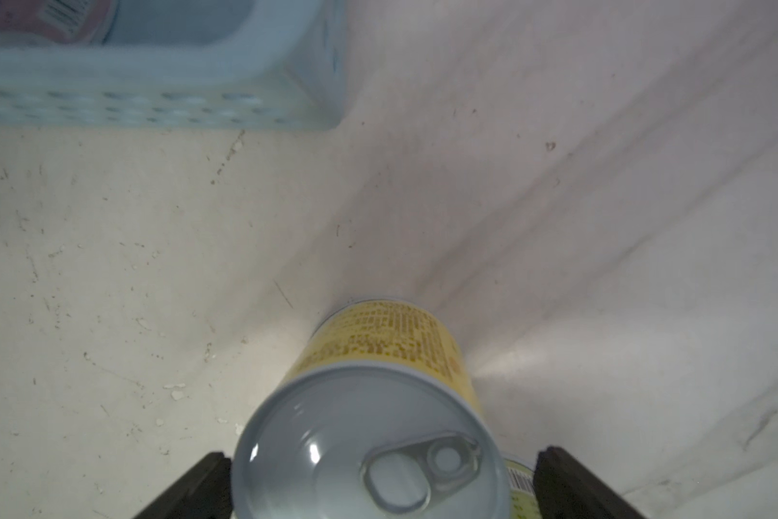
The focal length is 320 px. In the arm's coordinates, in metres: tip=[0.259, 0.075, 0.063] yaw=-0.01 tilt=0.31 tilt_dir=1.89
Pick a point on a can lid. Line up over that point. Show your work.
Can lid: pixel (372, 483)
Where the gripper would land: (383, 468)
Offset right in the image ≈ -0.002 m
Offset up in the image ≈ 0.001 m
Image right, in the arm's axes = (cos(yaw), sin(yaw)) = (cos(-0.01), sin(-0.01)) = (1.000, -0.010)
Image up, in the arm's axes = (-sin(yaw), cos(yaw)) = (0.010, 1.000)
Move = offset right · image right + offset up · image up = -0.002 · (1.000, -0.010) + 0.001 · (0.010, 1.000) = (-0.002, 0.001) m
New position = tip + move = (0.259, 0.075) + (-0.002, 0.001) = (0.257, 0.076) m
Length of the move = √((-0.002)² + 0.001²) = 0.002 m
Lined up before moving (within 0.02 m)? 0.002 < 0.02, so yes
